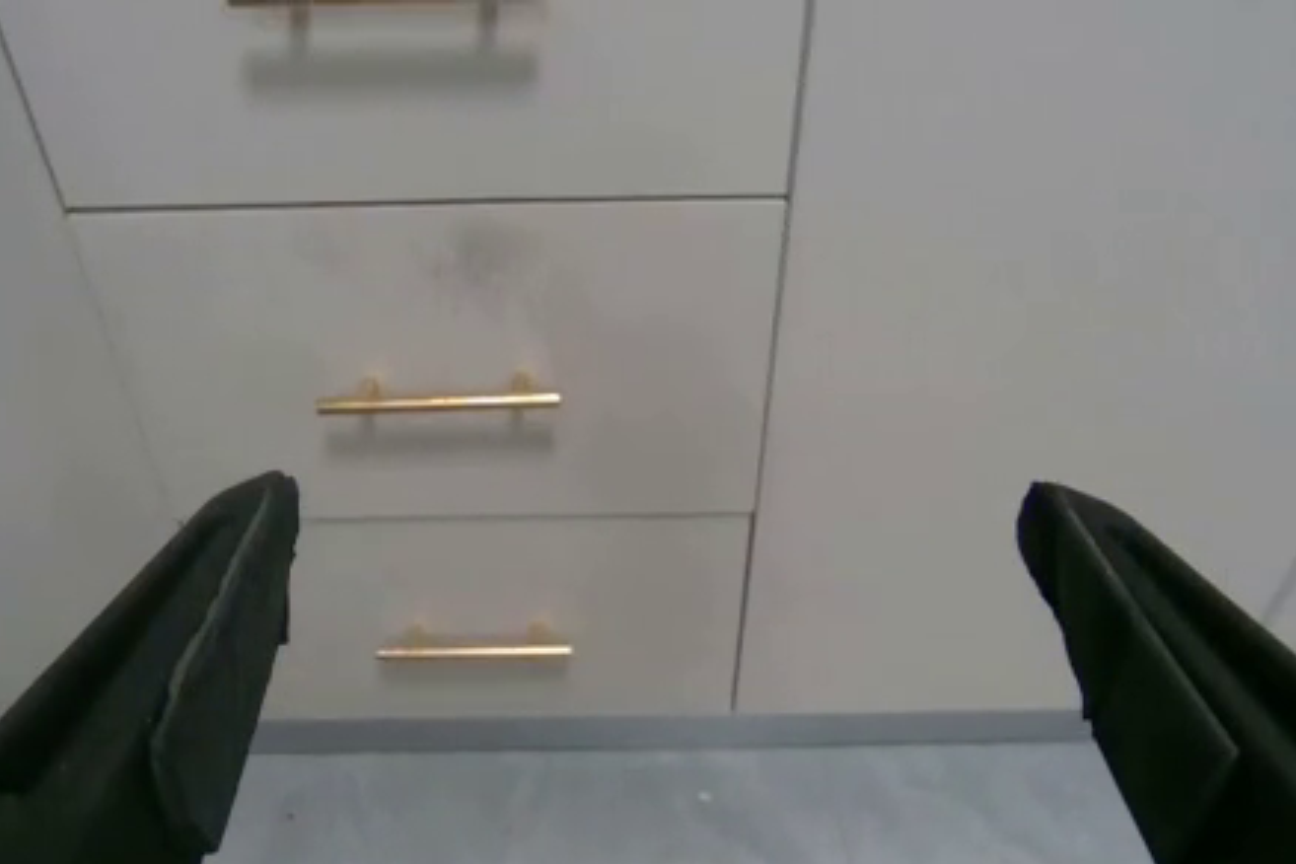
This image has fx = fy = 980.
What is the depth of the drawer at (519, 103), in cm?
50.4
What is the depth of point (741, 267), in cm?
55.7
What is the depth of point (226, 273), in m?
0.55
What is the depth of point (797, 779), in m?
0.88
